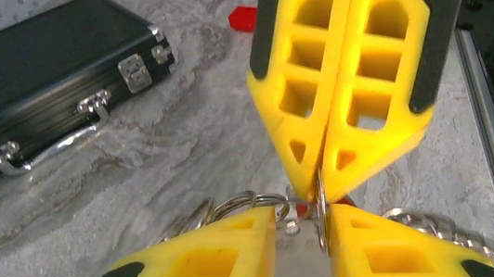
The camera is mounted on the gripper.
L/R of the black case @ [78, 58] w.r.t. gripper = left
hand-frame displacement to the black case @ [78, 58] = 0.235 m to the left / 0.065 m down / 0.291 m forward
